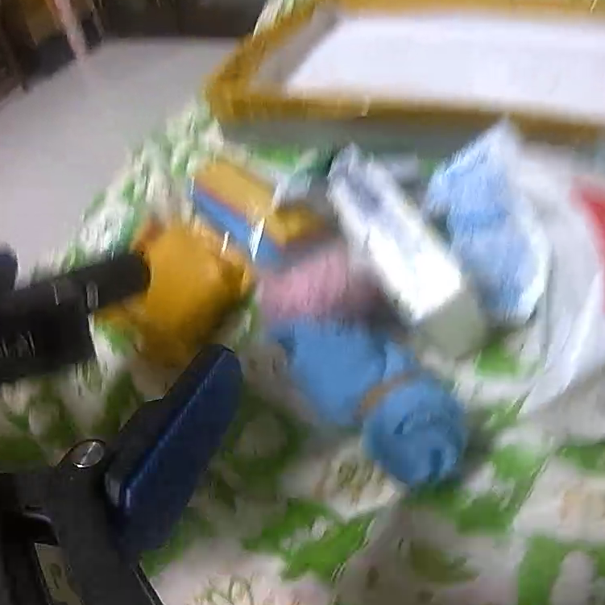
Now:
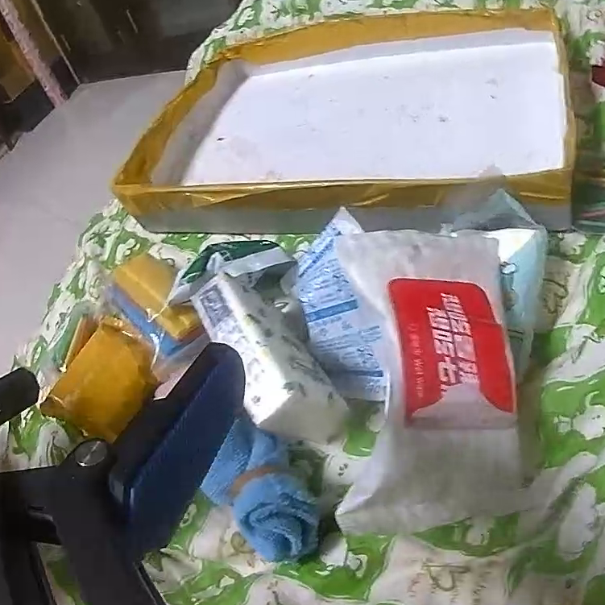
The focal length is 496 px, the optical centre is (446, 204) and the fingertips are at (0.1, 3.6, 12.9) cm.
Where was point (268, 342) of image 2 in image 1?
[427, 237]
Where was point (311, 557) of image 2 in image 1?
[451, 483]
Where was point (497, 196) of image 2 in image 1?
out of view
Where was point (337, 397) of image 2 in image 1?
[482, 309]
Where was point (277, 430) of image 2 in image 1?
[415, 339]
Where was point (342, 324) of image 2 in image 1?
[489, 238]
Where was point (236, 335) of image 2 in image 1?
[392, 226]
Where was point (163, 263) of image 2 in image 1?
[249, 176]
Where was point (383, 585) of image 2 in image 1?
[531, 514]
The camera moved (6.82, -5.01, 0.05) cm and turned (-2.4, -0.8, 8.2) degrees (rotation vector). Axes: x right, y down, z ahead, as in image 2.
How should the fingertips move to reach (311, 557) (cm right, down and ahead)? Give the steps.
Match in image 1: (451, 483)
Lens distortion: too large to triangulate
Depth by eye ≈ 15.3 cm
Right of the camera ≈ -5.3 cm
Down from the camera ≈ 13.9 cm
Offset = (right, down, depth) - fingertips = (-5.3, 13.9, 15.3) - (0.1, 3.6, 12.9) = (-5.4, 10.3, 2.4) cm
Would the fingertips close on that exact spot? no
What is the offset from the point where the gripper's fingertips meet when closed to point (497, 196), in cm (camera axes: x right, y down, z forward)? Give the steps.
Match in image 1: out of view, so can't triangulate
Depth by eye ≈ 22.5 cm
Right of the camera = (x - centre x) · depth / focal length = (497 - 446) · 22.5 / 496 = 2.3 cm
Down from the camera = (y - centre y) · depth / focal length = (196 - 204) · 22.5 / 496 = -0.4 cm
Offset = (right, down, depth) - fingertips = (2.3, -0.4, 22.5) - (0.1, 3.6, 12.9) = (2.2, -4.0, 9.6) cm
Would the fingertips close on that exact spot? no
